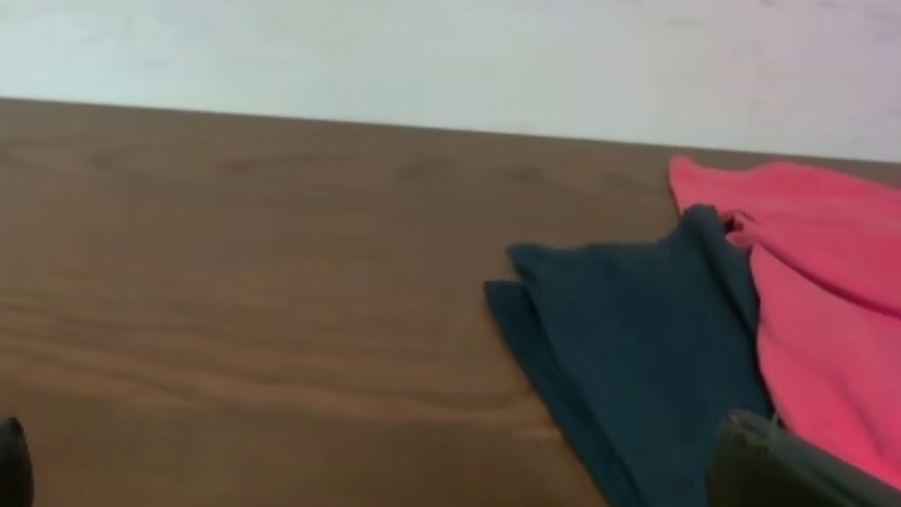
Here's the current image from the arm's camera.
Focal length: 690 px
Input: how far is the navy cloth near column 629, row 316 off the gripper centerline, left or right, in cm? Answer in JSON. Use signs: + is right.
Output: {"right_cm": 13.8}
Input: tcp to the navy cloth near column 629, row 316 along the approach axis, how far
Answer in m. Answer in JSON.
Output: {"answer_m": 0.239}
